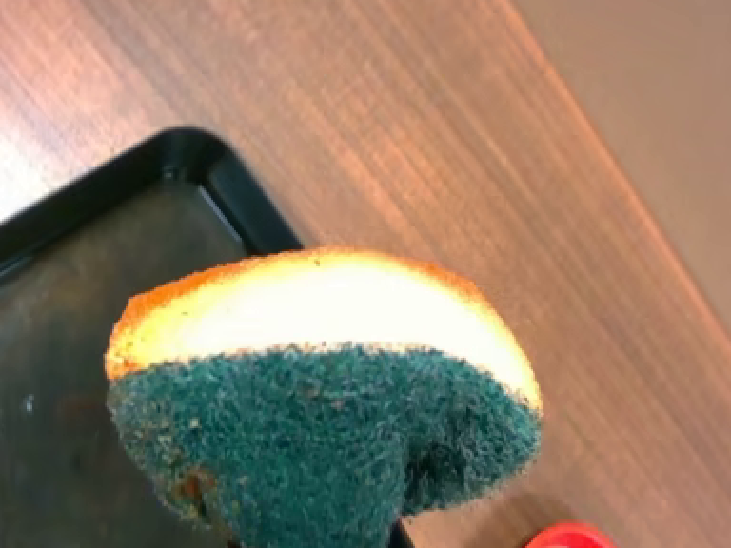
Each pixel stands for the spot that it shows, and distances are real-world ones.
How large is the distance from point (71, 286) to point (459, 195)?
0.236 m

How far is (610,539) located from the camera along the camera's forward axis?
0.393 meters

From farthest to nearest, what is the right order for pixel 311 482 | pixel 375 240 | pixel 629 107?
1. pixel 629 107
2. pixel 375 240
3. pixel 311 482

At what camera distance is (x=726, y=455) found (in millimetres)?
463

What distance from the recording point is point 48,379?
0.263 m

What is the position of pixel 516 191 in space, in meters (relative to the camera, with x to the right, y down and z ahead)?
(0.100, -0.055, 0.422)

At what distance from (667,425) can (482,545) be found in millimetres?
177

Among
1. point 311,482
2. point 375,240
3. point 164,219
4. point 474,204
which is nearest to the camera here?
point 311,482

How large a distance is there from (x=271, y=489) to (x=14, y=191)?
266 mm

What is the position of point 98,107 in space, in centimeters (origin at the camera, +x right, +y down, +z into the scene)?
(-13.3, -8.3, 30.1)

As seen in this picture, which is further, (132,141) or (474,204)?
(474,204)

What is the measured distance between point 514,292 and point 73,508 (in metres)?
0.280

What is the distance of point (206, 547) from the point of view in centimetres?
27.8

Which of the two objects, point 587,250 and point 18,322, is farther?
point 587,250

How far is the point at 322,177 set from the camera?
35.4cm

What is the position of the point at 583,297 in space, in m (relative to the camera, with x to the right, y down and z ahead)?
(0.147, 0.017, 0.428)

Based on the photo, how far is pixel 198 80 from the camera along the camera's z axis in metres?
0.331

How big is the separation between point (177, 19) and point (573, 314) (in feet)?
0.999

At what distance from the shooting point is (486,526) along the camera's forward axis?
352mm

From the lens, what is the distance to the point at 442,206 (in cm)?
38.9

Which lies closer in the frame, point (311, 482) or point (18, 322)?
point (311, 482)

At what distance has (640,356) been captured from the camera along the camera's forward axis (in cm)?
44.3

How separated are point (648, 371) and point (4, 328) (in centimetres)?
40.2
